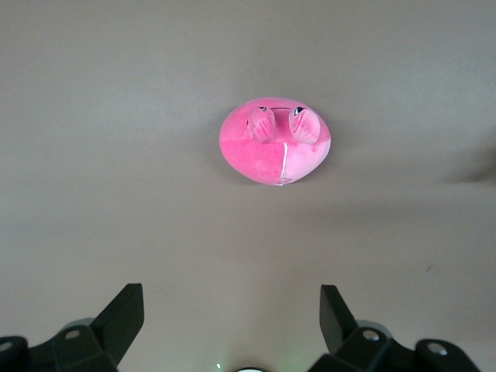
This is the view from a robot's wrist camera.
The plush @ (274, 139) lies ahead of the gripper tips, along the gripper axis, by 31 cm.
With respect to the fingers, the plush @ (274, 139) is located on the right.
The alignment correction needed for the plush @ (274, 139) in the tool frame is 5 cm right and 11 cm up.
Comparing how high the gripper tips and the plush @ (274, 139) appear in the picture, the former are lower.
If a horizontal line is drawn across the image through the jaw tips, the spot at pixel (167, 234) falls above it.
